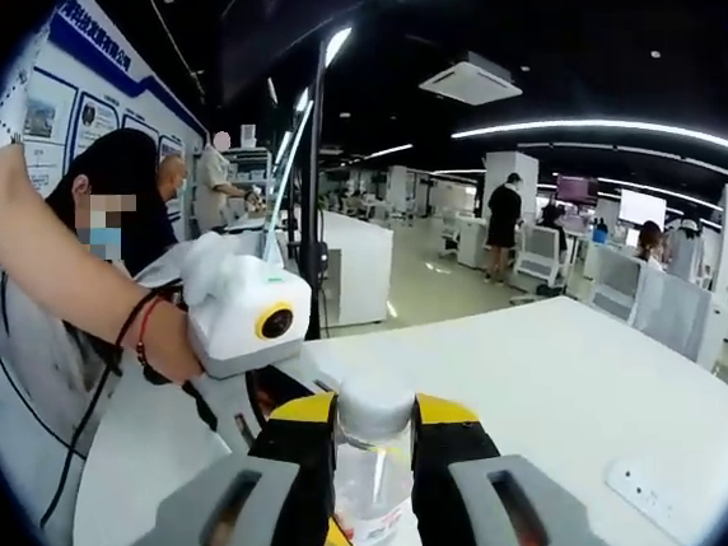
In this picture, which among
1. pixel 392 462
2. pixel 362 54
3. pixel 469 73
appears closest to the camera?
pixel 392 462

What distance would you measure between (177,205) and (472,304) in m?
4.009

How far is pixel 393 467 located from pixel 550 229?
2604mm

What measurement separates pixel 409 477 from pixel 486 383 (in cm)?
20.8

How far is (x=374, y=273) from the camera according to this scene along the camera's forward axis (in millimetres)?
1937

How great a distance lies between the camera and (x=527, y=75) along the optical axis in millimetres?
2034

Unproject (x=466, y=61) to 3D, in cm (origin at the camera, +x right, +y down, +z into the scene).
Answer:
(100.8, -214.8, 193.5)

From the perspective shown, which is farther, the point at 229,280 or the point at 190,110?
the point at 190,110

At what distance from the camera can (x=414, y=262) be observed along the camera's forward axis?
4.049 m

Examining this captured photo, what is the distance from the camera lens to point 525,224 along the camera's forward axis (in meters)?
2.359

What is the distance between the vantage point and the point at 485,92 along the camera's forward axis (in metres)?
2.484

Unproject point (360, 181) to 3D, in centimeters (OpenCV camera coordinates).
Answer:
(-7.0, -185.3, 521.4)

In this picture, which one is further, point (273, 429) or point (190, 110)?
point (190, 110)

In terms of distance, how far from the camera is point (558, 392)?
309 millimetres

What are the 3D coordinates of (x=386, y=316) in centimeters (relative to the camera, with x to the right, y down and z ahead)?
(17.6, 34.2, 210.2)

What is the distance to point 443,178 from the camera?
208.45 inches

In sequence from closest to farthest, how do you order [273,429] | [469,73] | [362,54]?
[273,429] → [469,73] → [362,54]

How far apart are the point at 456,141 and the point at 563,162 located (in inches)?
92.64

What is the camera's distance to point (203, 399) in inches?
5.10

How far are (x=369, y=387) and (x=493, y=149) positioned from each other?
6212mm

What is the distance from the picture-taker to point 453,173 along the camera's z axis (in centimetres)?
519.2

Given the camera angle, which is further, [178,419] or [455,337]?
[455,337]

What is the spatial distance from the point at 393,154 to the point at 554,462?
5.557 metres
